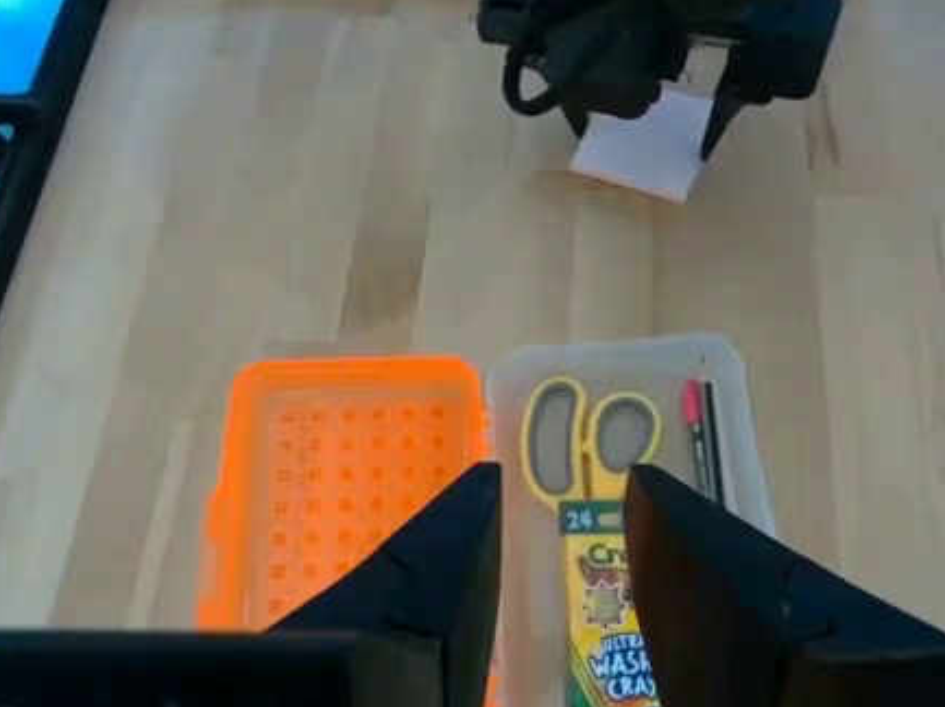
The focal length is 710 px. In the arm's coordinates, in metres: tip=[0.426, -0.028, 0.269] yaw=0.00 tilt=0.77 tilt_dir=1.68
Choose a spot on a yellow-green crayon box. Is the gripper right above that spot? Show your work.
Yellow-green crayon box: at (609, 636)
Going straight down, the gripper lands at: (584, 626)
Offset right in the picture: about 0.011 m
Offset up in the picture: about -0.004 m
Picture right, in the arm's axes = (cos(yaw), sin(yaw)) = (cos(0.00), sin(0.00)) = (1.000, 0.000)
Picture up, in the arm's axes = (-sin(yaw), cos(yaw)) = (0.000, 1.000)
Move = offset right * picture right + offset up * picture up = 0.011 * (1.000, 0.000) + (-0.004) * (0.000, 1.000) = (0.011, -0.004) m
New position = tip + move = (0.426, -0.028) + (0.011, -0.004) = (0.437, -0.032) m
Length of the move = sqrt(0.011^2 + (-0.004)^2) = 0.012 m
Lined up (within 0.02 m)? 0.012 < 0.02, so yes
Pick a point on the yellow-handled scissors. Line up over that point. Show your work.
Yellow-handled scissors: at (588, 439)
Going straight down, the gripper lands at: (584, 626)
Offset right in the picture: about 0.006 m
Offset up in the picture: about 0.097 m
Picture right, in the arm's axes = (cos(yaw), sin(yaw)) = (cos(0.00), sin(0.00)) = (1.000, 0.000)
Picture up, in the arm's axes = (-sin(yaw), cos(yaw)) = (0.000, 1.000)
Move = offset right * picture right + offset up * picture up = 0.006 * (1.000, 0.000) + 0.097 * (0.000, 1.000) = (0.006, 0.097) m
New position = tip + move = (0.426, -0.028) + (0.006, 0.097) = (0.432, 0.069) m
Length of the move = sqrt(0.006^2 + 0.097^2) = 0.097 m
Lined up before the move (within 0.02 m)? 0.097 >= 0.02, so no
